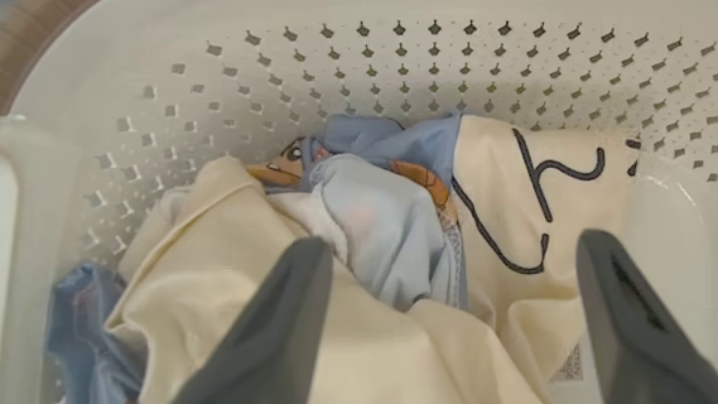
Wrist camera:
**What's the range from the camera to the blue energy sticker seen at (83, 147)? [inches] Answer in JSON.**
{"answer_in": null}

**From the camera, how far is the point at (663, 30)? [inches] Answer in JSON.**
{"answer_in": 7.0}

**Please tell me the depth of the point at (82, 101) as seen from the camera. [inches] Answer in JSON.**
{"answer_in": 7.1}

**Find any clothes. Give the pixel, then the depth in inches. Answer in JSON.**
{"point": [374, 385], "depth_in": 7.1}

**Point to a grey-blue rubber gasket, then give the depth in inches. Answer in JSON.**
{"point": null, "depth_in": null}

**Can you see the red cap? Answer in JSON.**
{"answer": false}

